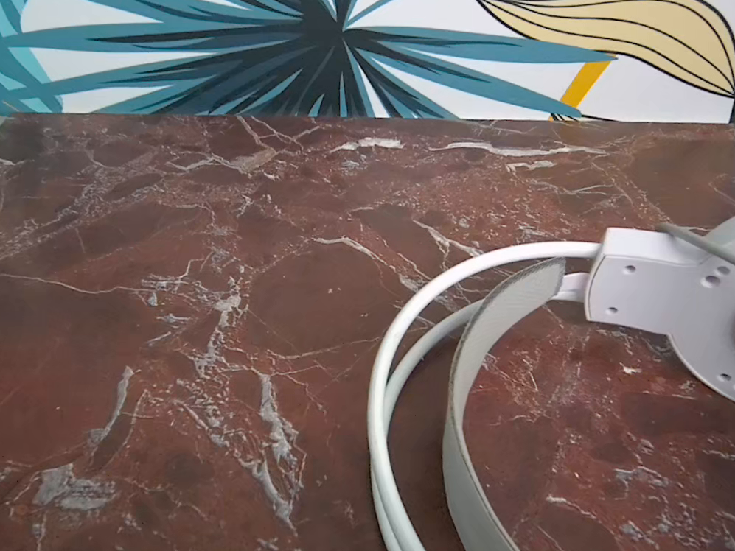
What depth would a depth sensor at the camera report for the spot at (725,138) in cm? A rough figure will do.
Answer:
About 43 centimeters.
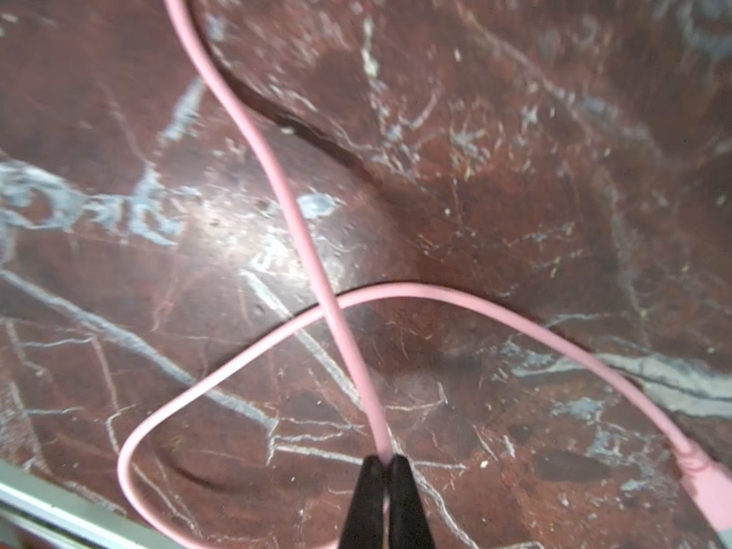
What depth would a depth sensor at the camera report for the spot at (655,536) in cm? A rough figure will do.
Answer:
About 13 centimeters.
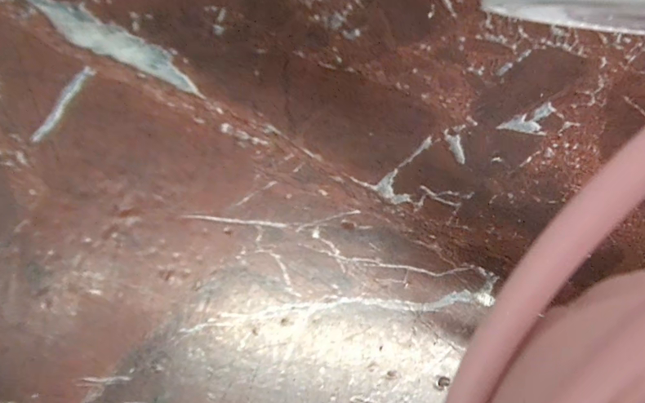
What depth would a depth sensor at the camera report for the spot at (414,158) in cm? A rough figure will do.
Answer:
About 15 centimeters.
